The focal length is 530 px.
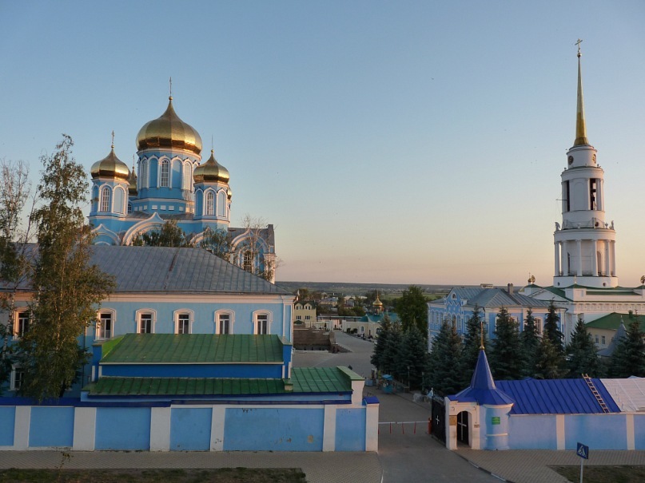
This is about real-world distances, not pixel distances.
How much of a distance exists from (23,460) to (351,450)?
9006 mm

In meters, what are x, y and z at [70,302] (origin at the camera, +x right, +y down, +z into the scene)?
(-7.66, 1.87, 16.11)

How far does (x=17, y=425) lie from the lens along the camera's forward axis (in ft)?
49.5

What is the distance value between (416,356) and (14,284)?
68.0 ft

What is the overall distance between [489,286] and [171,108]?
34332mm

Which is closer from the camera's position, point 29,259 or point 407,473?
point 407,473

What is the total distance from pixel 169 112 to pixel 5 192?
1401 inches

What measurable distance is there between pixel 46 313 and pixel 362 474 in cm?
1027

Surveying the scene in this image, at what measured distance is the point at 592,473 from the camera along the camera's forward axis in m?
14.1

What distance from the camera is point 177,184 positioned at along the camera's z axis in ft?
167

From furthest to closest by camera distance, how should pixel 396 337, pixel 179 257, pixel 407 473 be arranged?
pixel 396 337, pixel 179 257, pixel 407 473

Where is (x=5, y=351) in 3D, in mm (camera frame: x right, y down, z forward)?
(-10222, 3562, 17094)

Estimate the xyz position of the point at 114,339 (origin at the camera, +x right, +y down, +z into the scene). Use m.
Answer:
(-7.32, 3.47, 18.66)

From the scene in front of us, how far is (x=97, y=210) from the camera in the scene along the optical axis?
46.8m

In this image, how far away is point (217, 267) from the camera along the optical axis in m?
23.2

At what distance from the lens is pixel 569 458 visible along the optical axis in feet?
50.5

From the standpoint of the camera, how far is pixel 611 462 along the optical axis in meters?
15.1

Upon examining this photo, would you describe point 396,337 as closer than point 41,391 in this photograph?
No

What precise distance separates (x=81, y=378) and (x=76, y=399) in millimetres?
4647

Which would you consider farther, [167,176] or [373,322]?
[373,322]

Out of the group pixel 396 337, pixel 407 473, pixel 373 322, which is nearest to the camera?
pixel 407 473

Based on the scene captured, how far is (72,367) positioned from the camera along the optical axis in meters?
16.5

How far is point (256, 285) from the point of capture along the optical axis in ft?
73.3
